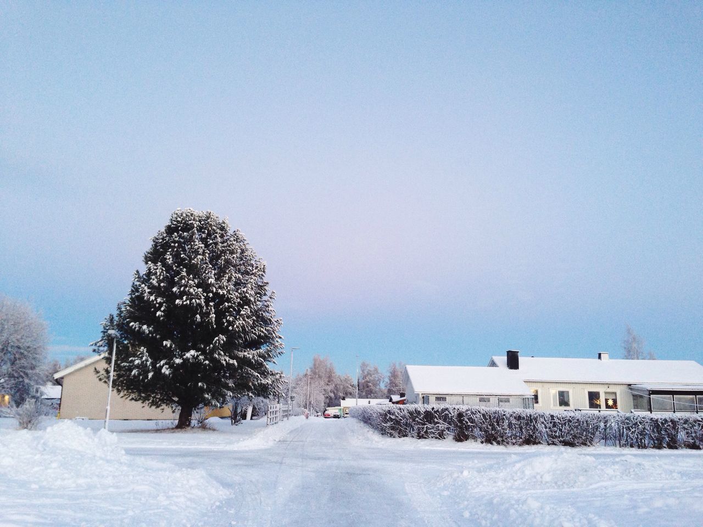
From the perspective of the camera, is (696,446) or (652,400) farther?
(652,400)

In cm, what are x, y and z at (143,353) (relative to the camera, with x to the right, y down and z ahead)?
(-996, 430, 2536)

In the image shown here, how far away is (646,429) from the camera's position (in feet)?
80.3

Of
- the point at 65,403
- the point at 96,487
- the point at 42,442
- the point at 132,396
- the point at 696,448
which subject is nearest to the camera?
the point at 96,487

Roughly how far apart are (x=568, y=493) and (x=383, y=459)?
8.95 metres

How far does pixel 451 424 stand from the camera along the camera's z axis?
1003 inches

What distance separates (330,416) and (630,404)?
45884 mm

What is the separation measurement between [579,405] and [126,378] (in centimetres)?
3466

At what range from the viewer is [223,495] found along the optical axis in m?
10.6

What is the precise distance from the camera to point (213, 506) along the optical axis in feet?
31.0

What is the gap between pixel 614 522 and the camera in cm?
718

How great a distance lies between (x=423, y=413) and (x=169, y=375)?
40.3ft

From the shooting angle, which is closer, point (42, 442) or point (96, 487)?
point (96, 487)

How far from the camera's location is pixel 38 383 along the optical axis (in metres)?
42.5

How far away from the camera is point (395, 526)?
8.30 m

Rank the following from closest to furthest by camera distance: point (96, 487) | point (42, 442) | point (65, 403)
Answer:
point (96, 487)
point (42, 442)
point (65, 403)

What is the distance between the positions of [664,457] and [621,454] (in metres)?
1.89

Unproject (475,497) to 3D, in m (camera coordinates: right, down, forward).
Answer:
(2.42, 4.55, 10.30)

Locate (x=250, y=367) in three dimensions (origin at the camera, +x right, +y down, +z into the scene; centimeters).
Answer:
(-529, 546, 2777)

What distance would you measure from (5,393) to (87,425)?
16.3 meters

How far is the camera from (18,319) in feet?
136

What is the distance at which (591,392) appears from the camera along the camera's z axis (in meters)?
43.1

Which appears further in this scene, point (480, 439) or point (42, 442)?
point (480, 439)
